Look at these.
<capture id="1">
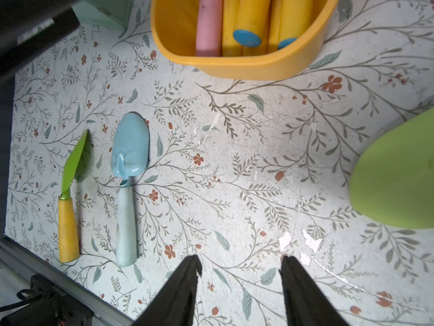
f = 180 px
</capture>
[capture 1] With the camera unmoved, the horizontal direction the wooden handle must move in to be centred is right.
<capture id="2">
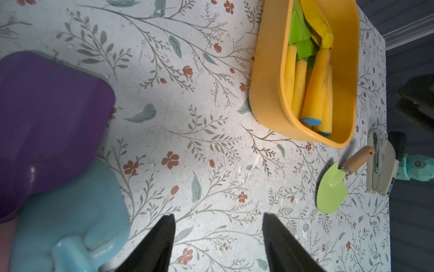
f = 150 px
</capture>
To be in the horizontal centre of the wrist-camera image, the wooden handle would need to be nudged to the left.
